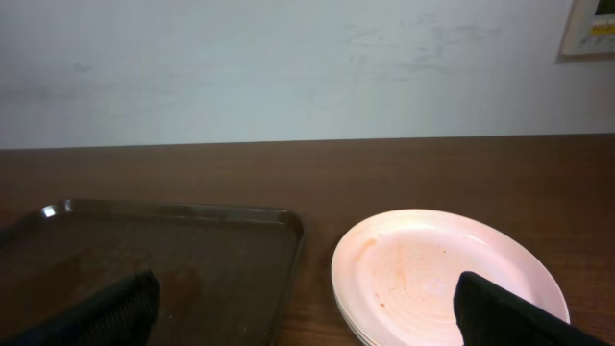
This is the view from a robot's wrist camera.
Align with the wet tray at pixel 218,251: left or right? Tell me briefly.
Answer:
Left, as far as I can tell.
Along the direction of approach, how far does the wet tray at pixel 218,251 lie ahead of the tips? I need it in cm. Answer in a sentence.
Answer:
That'd be 22.0 centimetres.
Along the approach direction, how far is the dirty plate at pixel 405,254 past the fingertips? I need it in cm. Tell me briefly.
Answer:
18.4 centimetres from the fingertips.
